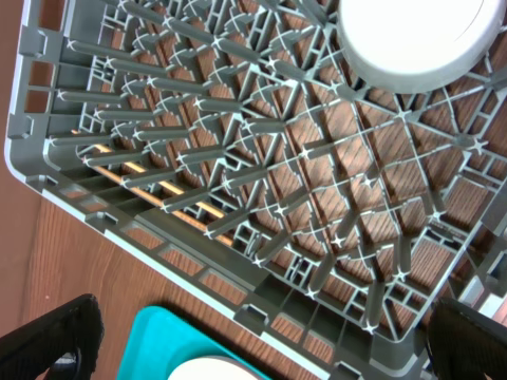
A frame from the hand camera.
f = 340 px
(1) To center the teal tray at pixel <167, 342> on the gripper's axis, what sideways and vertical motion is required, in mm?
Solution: left 138 millimetres, down 326 millimetres
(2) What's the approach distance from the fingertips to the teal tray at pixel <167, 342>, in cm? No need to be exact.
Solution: 27 centimetres
